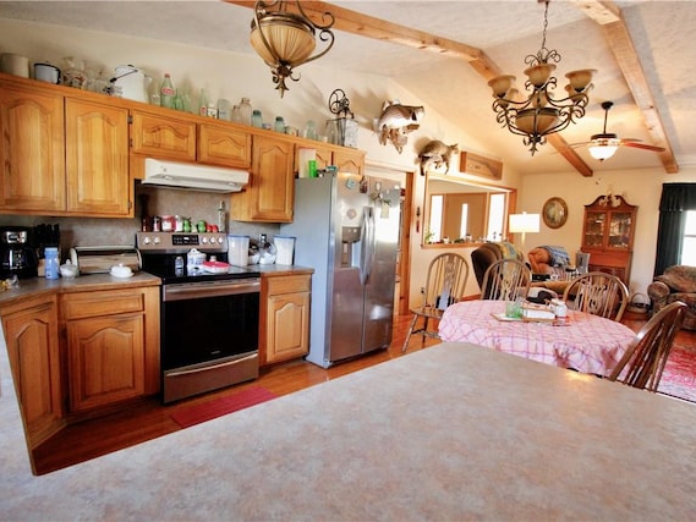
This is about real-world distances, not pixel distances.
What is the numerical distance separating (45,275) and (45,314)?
45 centimetres

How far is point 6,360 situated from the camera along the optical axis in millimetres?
1071

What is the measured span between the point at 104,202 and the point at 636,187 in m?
7.46

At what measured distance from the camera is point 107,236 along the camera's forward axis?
2.83 m

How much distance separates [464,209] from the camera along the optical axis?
789 centimetres

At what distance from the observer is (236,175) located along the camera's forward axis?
3.02 m

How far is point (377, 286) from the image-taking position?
148 inches

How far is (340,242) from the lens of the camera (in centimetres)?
338

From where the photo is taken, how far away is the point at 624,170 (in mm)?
6695

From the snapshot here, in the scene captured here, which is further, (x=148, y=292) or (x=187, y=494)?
(x=148, y=292)

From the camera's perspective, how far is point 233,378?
2.97m

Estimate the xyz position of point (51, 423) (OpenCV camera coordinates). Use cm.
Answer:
(-167, 92, 218)

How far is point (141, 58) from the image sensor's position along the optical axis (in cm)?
286

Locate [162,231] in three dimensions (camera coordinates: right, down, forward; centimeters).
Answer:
(-145, -23, 304)

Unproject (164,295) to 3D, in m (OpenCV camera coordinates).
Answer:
(-1.20, 0.22, 2.54)

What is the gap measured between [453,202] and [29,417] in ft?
24.1

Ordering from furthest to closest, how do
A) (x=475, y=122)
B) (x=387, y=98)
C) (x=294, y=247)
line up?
(x=475, y=122)
(x=387, y=98)
(x=294, y=247)

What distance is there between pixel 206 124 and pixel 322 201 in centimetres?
108

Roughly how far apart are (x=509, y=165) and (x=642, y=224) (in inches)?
88.4

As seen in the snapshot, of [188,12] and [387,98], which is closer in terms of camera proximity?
[188,12]

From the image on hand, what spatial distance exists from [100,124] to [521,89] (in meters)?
4.27

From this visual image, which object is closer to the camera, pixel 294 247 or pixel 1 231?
pixel 1 231

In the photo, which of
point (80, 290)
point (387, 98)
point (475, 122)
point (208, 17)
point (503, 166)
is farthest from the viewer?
point (503, 166)
